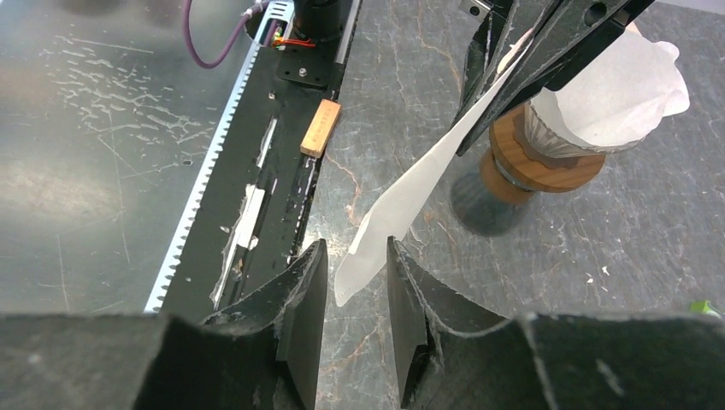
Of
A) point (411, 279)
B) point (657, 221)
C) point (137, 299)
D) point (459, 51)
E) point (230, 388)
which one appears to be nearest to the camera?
point (230, 388)

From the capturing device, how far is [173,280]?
37.4 centimetres

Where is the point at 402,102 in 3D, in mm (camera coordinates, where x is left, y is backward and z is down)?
(-55, -492, -139)

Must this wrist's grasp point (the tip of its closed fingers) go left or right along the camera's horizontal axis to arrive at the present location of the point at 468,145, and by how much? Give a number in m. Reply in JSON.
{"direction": "right", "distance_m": 0.056}

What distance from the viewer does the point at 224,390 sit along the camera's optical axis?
0.05 meters

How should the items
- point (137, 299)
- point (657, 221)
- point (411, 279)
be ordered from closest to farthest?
point (411, 279) < point (137, 299) < point (657, 221)

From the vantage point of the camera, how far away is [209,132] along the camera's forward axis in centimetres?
44.5

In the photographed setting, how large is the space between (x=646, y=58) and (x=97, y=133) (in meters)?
0.54

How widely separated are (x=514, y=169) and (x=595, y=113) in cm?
6.9

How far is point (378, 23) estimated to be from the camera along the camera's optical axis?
1.786 feet

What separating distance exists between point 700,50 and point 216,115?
2.437ft

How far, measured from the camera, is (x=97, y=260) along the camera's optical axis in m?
0.38

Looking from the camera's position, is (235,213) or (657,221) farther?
(657,221)

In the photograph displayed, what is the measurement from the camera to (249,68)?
1.601 feet

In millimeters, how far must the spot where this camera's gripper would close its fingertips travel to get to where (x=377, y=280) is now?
256

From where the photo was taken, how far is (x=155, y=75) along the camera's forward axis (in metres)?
0.47

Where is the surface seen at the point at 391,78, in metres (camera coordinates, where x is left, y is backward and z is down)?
(-0.043, -0.507, -0.176)

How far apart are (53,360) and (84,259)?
1.415 ft

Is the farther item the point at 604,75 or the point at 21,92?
the point at 21,92

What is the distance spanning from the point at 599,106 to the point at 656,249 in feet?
0.91

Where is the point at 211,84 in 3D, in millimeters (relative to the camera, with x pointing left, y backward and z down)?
(191, -472, -157)

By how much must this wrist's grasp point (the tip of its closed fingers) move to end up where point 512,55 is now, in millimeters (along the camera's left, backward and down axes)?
(-71, -18, -86)

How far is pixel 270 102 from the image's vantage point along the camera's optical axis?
0.47 metres

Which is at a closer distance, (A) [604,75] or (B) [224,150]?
(A) [604,75]

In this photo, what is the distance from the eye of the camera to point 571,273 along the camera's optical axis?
1.380 feet

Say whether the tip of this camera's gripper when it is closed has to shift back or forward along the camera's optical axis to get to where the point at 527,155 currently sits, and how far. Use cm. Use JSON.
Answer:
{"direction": "forward", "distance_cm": 15.4}

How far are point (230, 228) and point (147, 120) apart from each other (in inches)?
6.95
